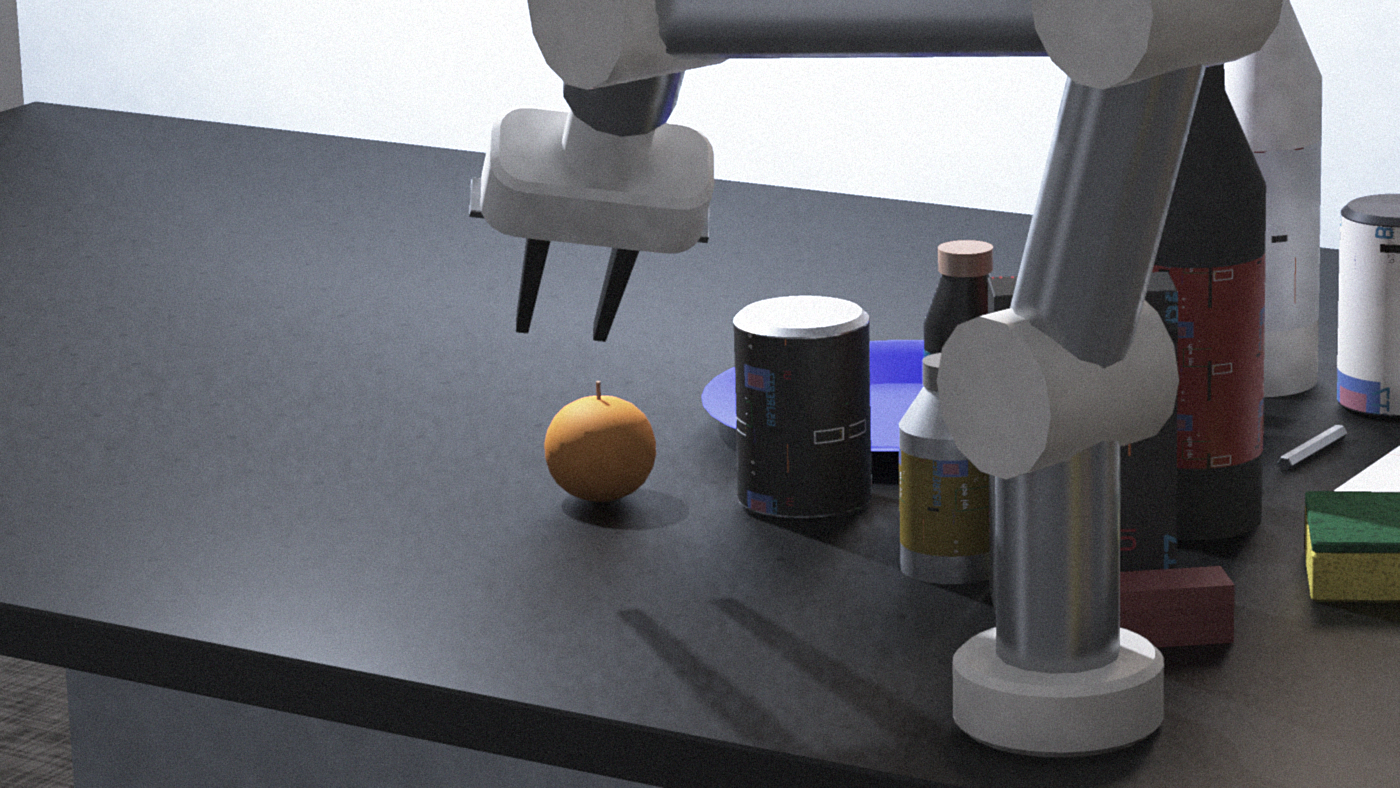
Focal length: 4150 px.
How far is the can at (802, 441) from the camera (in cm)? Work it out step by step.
Physical span ≈ 12.5 cm
Endpoints: (801, 296), (804, 522)
Apparent span = √((804 - 801)² + (522 - 296)²) = 226 px
Depth = focal length × physical span / apparent span = 4150 × 12.5 / 226 = 229.5 cm
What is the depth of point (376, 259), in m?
2.837
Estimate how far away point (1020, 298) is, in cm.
188.0
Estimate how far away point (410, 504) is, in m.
2.308
